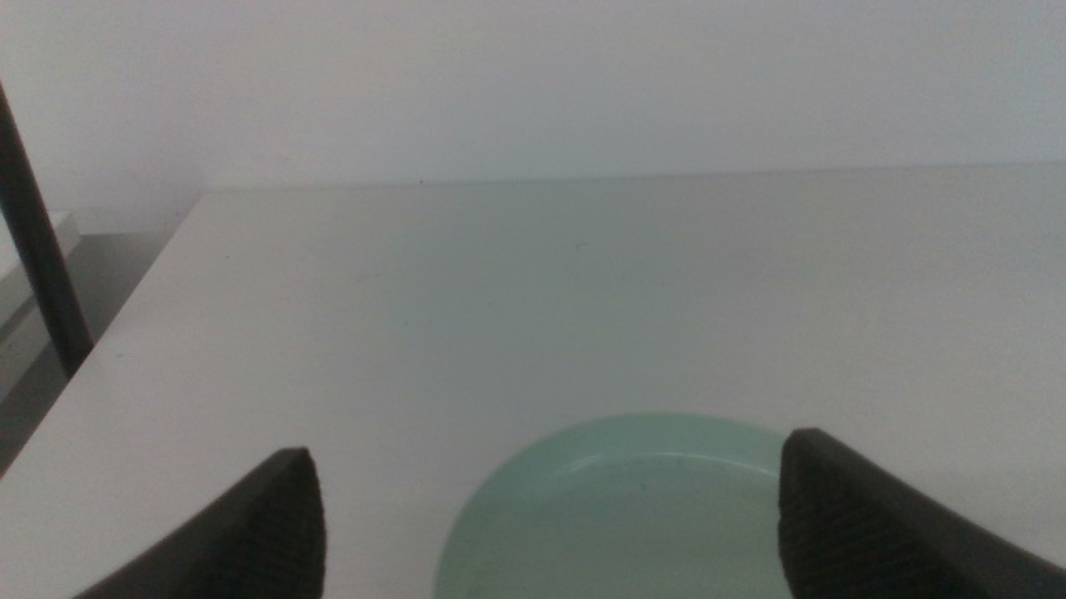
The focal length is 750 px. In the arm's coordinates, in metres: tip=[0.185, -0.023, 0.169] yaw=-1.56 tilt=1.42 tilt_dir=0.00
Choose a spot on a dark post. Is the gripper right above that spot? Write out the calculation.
Dark post: at (40, 250)
Where the gripper would land: below the image
Error right in the image: about -0.266 m
Error up in the image: about 0.289 m
Image right, in the arm's axes = (cos(yaw), sin(yaw)) = (cos(-1.56), sin(-1.56)) = (0.011, -1.000)
Image up, in the arm's axes = (-sin(yaw), cos(yaw)) = (1.000, 0.011)
Move = error right * image right + error up * image up = -0.266 * (0.011, -1.000) + 0.289 * (1.000, 0.011) = (0.286, 0.269) m
Target = tip + move = (0.185, -0.023) + (0.286, 0.269) = (0.471, 0.246) m
Distance to move = sqrt(0.286^2 + 0.269^2) = 0.393 m
Lined up (within 0.02 m)? 0.393 >= 0.02, so no
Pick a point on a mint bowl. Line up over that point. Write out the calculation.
Mint bowl: at (625, 498)
Where the gripper would land: below the image
Error right in the image: about 0.042 m
Error up in the image: about 0.146 m
Image right, in the arm's axes = (cos(yaw), sin(yaw)) = (cos(-1.56), sin(-1.56)) = (0.011, -1.000)
Image up, in the arm's axes = (-sin(yaw), cos(yaw)) = (1.000, 0.011)
Move = error right * image right + error up * image up = 0.042 * (0.011, -1.000) + 0.146 * (1.000, 0.011) = (0.146, -0.040) m
Target = tip + move = (0.185, -0.023) + (0.146, -0.040) = (0.331, -0.063) m
Distance to move = sqrt(0.146^2 + (-0.040)^2) = 0.151 m
Lined up before moving (within 0.02 m)? 0.151 >= 0.02, so no
